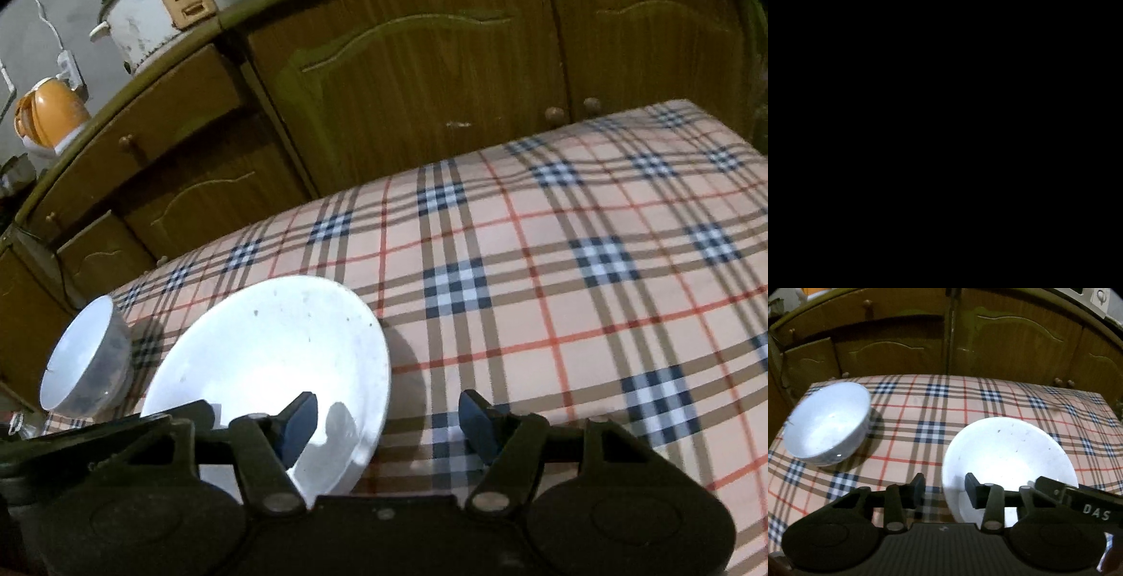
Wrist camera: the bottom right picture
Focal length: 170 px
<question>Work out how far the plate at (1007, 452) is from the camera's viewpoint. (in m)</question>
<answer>0.208</answer>
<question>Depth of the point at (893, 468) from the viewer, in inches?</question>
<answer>8.4</answer>
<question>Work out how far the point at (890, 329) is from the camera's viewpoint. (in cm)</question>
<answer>39.4</answer>
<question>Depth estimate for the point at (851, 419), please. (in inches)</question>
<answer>8.8</answer>
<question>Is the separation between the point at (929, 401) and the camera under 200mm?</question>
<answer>No.</answer>
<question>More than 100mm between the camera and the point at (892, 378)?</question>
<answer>Yes.</answer>
